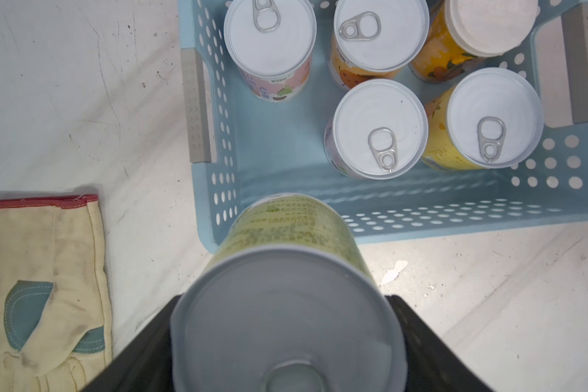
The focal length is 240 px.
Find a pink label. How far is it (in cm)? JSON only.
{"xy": [279, 89], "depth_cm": 22.3}
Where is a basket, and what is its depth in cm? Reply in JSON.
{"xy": [264, 137], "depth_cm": 25.9}
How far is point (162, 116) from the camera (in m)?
0.26
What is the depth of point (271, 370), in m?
0.06
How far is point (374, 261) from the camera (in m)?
0.26
